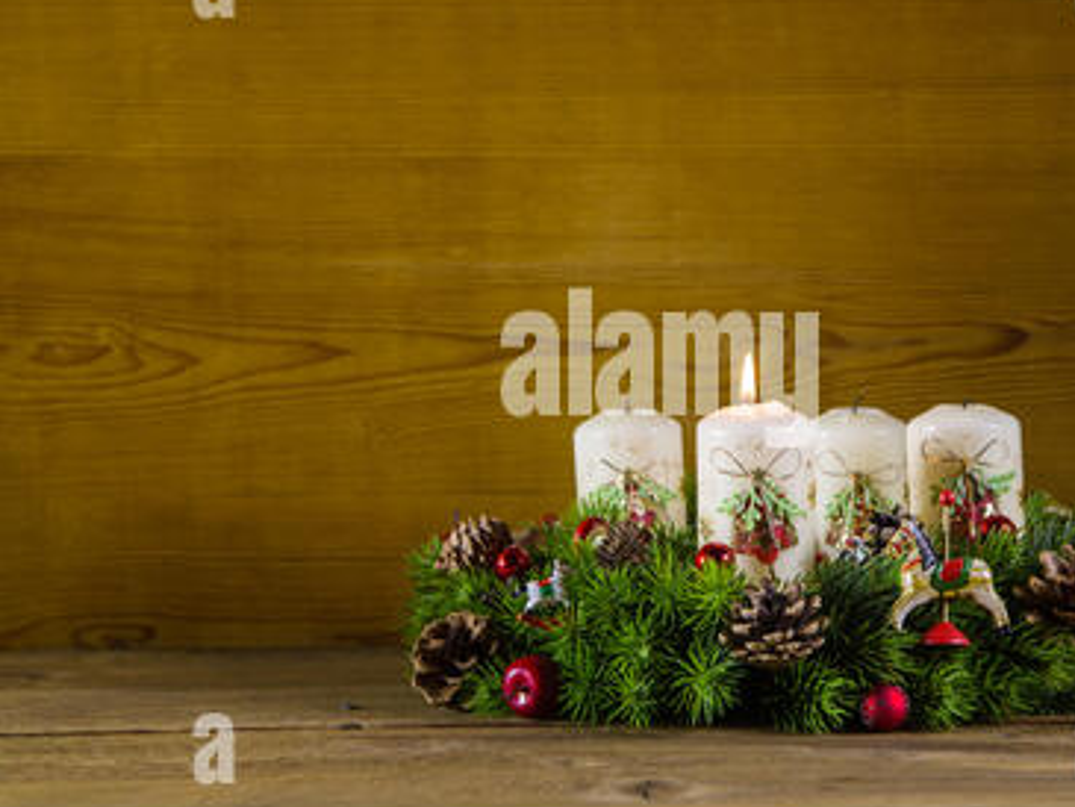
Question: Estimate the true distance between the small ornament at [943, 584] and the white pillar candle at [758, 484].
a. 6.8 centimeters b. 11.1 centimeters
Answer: b.

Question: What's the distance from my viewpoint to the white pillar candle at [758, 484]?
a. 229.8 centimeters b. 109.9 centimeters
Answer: b.

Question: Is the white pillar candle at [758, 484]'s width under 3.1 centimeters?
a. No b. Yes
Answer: a.

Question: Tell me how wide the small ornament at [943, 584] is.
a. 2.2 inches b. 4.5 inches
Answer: a.

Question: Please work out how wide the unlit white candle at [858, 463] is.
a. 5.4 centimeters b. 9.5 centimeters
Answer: a.

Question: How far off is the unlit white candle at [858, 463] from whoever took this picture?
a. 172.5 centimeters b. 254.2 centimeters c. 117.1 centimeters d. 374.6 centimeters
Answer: c.

